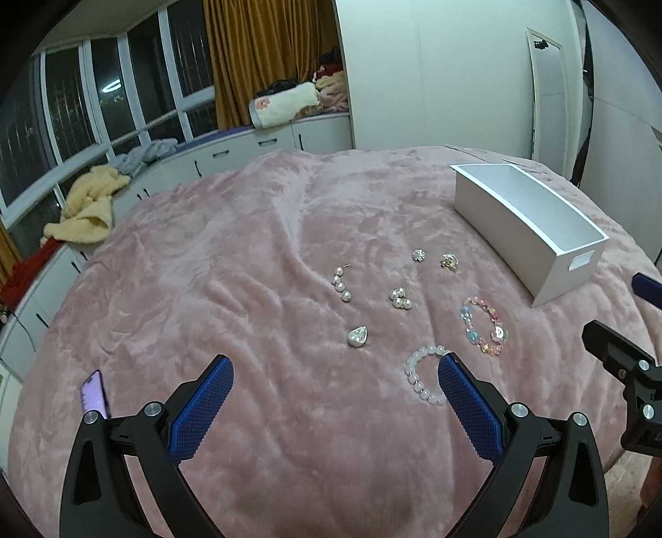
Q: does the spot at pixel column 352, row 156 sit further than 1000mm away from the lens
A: No
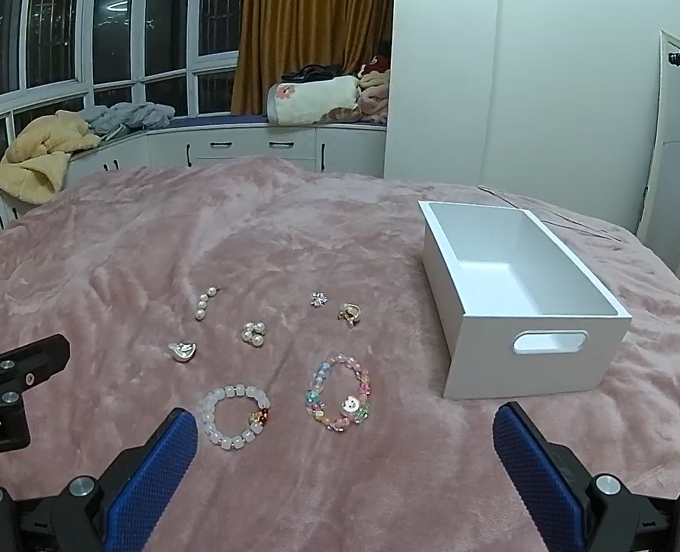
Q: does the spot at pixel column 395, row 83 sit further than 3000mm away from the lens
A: No
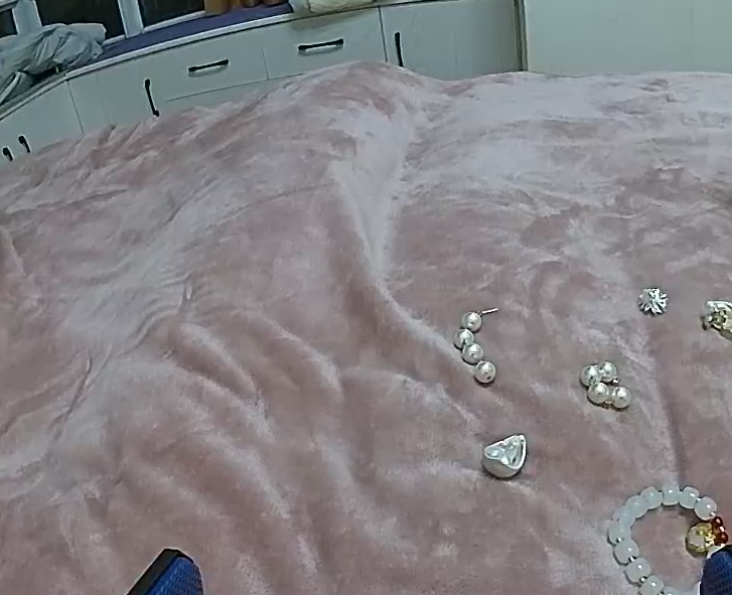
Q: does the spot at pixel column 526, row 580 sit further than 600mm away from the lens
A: No
